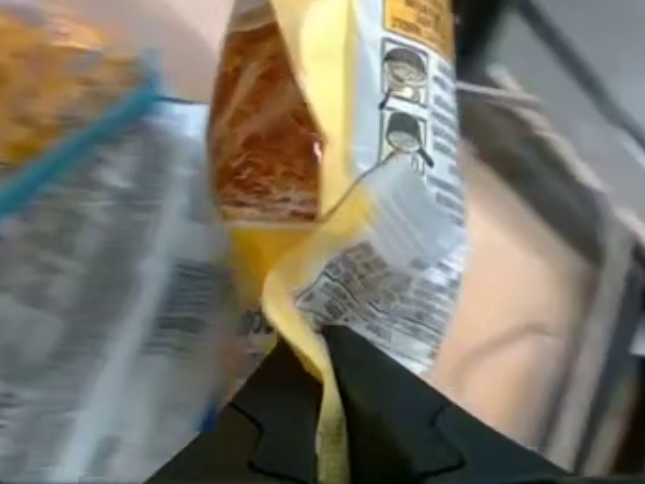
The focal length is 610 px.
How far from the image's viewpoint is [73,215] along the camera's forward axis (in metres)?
0.137

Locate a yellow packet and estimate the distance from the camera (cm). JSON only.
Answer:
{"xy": [331, 92], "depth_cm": 9.1}

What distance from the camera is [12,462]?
0.481 ft

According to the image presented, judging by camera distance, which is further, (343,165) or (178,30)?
(178,30)

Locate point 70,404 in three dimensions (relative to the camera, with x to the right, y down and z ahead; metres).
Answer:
(-0.065, 0.042, 0.152)

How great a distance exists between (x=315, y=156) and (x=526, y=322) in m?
0.224

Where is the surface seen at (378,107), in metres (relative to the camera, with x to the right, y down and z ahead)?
(0.008, -0.020, 0.094)

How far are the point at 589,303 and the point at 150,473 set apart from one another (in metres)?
0.225

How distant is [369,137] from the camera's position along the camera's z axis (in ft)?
0.302

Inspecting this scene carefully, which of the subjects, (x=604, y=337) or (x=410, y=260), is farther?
(x=604, y=337)

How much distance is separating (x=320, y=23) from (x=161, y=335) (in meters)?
0.099

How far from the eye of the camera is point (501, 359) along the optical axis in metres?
0.278

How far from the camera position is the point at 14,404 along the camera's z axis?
14.8cm

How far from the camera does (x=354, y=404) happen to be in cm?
8.1

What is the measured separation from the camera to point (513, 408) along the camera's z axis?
0.907ft

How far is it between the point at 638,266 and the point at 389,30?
0.251 metres

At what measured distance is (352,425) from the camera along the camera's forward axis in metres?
0.083
